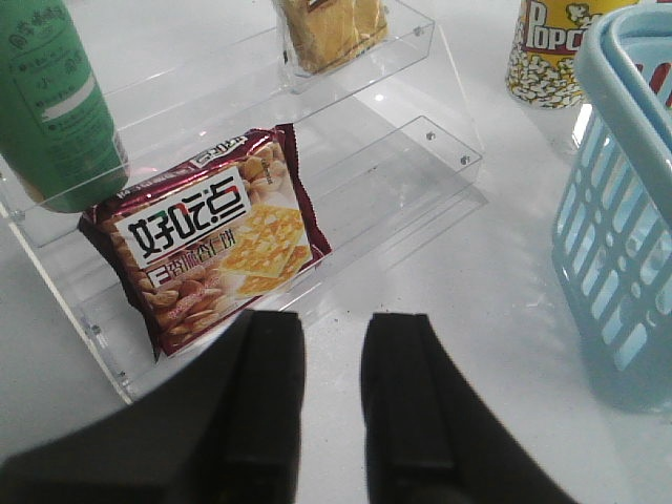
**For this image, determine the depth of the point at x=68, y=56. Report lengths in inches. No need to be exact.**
10 in

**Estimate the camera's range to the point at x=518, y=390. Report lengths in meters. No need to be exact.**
0.36 m

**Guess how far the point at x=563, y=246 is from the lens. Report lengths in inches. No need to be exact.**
16 in

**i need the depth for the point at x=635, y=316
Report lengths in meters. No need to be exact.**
0.31 m

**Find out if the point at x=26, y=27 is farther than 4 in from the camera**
yes

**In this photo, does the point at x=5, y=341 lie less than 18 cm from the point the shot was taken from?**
no

